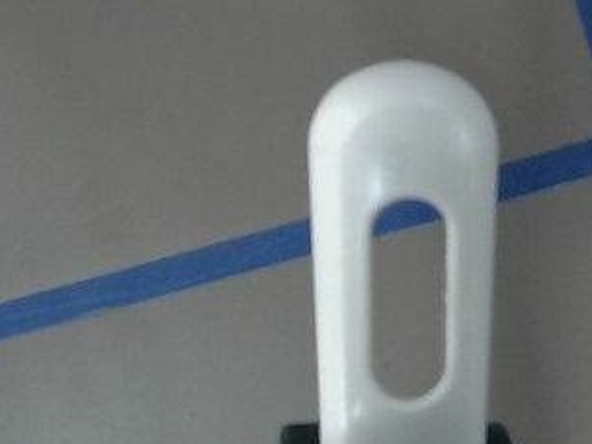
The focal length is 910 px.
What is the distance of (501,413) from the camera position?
24.8 centimetres

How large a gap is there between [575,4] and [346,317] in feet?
0.506

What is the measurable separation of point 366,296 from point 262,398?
127 millimetres

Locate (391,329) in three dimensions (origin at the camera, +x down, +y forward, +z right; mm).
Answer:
(29, 250, 26)

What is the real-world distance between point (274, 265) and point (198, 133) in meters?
0.042

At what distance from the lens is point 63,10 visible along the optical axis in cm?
25.7

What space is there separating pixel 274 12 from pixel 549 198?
9.2cm

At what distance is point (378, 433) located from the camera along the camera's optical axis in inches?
5.31

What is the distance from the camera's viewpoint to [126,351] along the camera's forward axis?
255 millimetres

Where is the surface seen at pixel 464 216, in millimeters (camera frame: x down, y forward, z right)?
(-1, 128, 24)

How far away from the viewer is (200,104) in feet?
0.833

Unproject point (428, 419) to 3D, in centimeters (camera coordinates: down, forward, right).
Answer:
(2.9, 13.5, 1.9)

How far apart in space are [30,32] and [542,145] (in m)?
0.147

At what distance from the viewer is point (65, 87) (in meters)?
0.257

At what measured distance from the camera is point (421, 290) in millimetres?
249

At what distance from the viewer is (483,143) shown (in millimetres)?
128

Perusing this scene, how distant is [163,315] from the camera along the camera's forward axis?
0.255 metres

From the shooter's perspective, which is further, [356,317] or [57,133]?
[57,133]

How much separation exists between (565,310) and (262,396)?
8.6 centimetres

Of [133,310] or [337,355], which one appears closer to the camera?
[337,355]

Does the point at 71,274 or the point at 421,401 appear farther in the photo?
the point at 71,274
